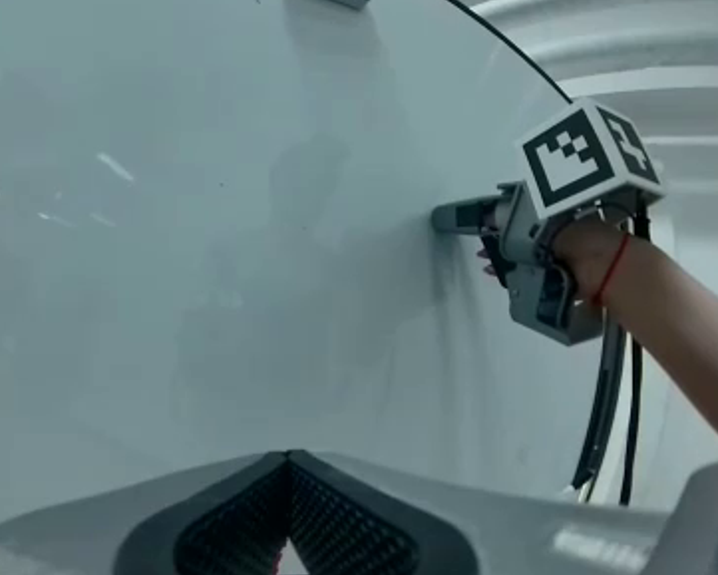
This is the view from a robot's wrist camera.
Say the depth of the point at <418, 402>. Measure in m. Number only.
0.321

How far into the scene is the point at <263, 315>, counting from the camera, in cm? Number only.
24.4

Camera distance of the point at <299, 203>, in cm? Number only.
26.6

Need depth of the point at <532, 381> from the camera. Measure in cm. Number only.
42.8

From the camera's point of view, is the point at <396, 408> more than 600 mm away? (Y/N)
N.

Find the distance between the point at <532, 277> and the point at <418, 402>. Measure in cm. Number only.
17.3

